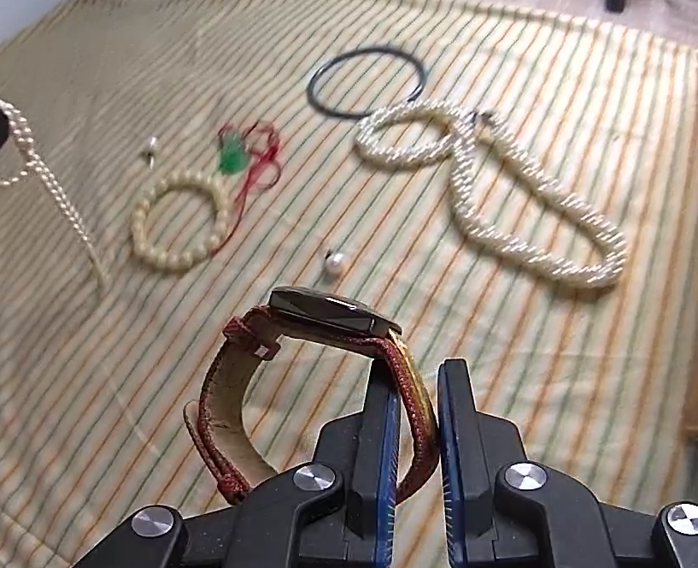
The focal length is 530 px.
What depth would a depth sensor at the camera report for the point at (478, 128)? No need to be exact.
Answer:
26 centimetres
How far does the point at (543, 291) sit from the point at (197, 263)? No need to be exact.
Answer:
16 centimetres
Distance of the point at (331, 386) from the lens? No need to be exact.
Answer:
20 centimetres
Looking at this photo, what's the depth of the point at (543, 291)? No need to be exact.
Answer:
20 centimetres
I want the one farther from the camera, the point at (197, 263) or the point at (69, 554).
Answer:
The point at (197, 263)
